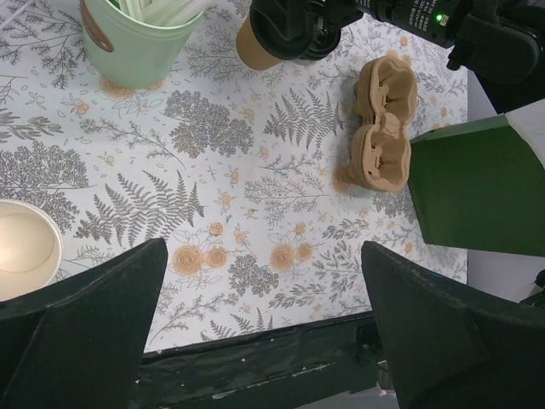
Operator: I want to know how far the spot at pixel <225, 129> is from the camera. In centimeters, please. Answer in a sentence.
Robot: In this image, the depth of the spot at pixel <225, 129> is roughly 47.2cm.
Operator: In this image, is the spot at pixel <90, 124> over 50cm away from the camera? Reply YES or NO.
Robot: NO.
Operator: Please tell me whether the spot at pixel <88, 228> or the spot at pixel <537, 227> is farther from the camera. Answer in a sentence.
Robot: Between the spot at pixel <537, 227> and the spot at pixel <88, 228>, the one that lies farther from the camera is the spot at pixel <537, 227>.
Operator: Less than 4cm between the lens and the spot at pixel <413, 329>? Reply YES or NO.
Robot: NO.
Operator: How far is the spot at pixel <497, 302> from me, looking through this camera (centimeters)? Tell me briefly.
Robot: The scene depth at the spot at pixel <497, 302> is 8.0cm.
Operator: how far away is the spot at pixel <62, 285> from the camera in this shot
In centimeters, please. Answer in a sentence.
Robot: The estimated depth of the spot at pixel <62, 285> from the camera is 9.0cm.
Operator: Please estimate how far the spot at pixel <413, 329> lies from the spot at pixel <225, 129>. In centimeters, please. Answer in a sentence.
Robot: Going straight from the spot at pixel <413, 329> to the spot at pixel <225, 129> covers 41.4cm.
